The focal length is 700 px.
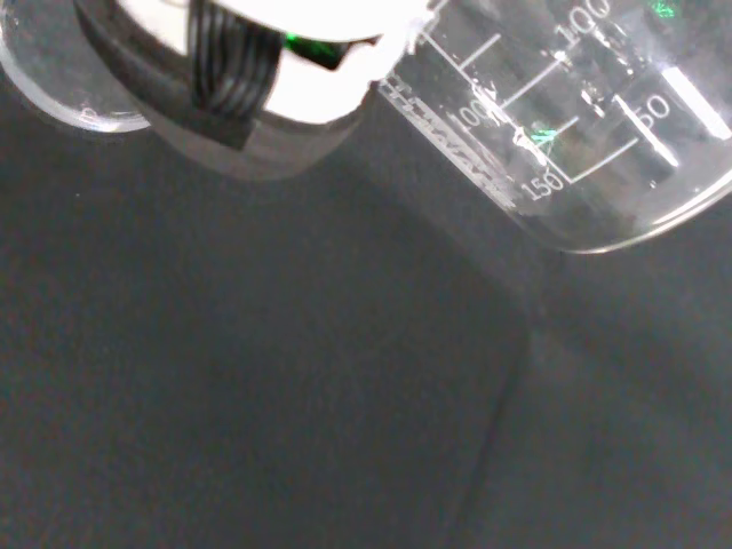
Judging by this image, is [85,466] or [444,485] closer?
[85,466]

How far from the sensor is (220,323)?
0.245 meters

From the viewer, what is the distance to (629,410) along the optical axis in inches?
14.06

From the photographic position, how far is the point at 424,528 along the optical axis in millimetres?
284

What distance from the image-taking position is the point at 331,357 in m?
0.267

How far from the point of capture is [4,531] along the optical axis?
0.204m

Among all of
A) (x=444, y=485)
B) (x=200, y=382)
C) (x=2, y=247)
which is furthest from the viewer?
(x=444, y=485)

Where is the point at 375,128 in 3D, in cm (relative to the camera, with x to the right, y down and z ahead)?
(0.3, -6.0, 28.6)

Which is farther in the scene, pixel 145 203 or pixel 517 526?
pixel 517 526

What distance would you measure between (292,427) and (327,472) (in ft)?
0.077

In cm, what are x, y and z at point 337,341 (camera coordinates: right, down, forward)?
(-1.2, 2.6, 26.9)

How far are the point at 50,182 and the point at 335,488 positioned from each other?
14.6 cm

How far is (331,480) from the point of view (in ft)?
0.863

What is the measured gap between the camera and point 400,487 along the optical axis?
0.917ft

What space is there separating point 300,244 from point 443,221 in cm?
7.0

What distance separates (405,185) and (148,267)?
4.41 inches

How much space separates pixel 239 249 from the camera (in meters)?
0.250

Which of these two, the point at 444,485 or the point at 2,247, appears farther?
the point at 444,485

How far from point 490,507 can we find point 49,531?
6.92 inches

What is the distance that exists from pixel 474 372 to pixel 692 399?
156 millimetres

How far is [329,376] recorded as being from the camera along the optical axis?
10.48 inches

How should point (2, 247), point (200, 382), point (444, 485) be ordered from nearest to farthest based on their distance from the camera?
point (2, 247) < point (200, 382) < point (444, 485)

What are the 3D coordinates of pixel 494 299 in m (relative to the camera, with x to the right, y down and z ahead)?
(0.056, 0.011, 0.314)
